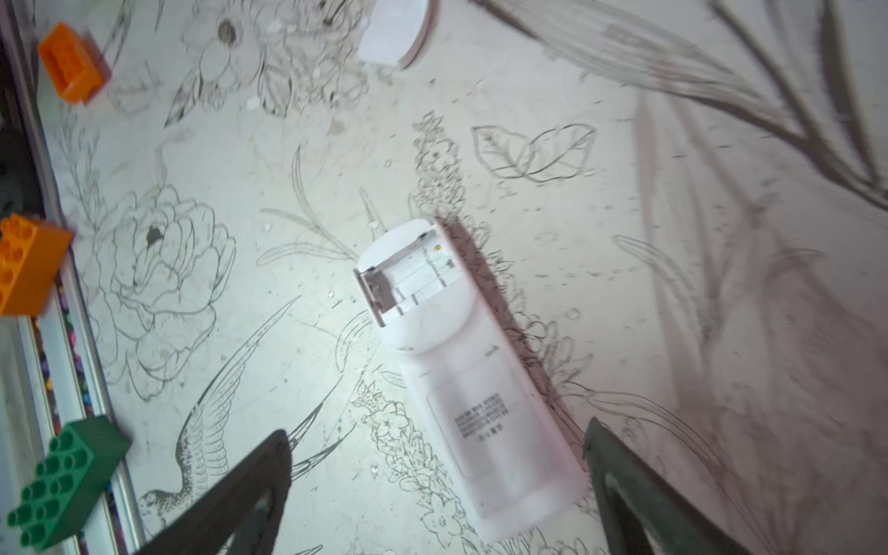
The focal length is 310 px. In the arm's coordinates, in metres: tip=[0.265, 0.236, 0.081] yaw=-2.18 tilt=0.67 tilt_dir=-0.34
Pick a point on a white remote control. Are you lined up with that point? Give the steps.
White remote control: at (461, 366)
Going straight down, the gripper lands at: (457, 403)
Gap right in the picture: about 0.002 m
Gap up in the picture: about 0.017 m
Picture right, in the arm's axes = (cos(yaw), sin(yaw)) = (cos(-2.18), sin(-2.18)) = (-0.572, -0.820)
Picture up, in the arm's axes = (-sin(yaw), cos(yaw)) = (0.820, -0.572)
Move = gap right * picture right + gap up * picture up = 0.002 * (-0.572, -0.820) + 0.017 * (0.820, -0.572) = (0.013, -0.011) m
Goal = tip + move = (0.265, 0.236) + (0.013, -0.011) = (0.278, 0.225) m
Length of the move = sqrt(0.013^2 + (-0.011)^2) = 0.017 m
Lined up (within 0.02 m)? 0.017 < 0.02, so yes
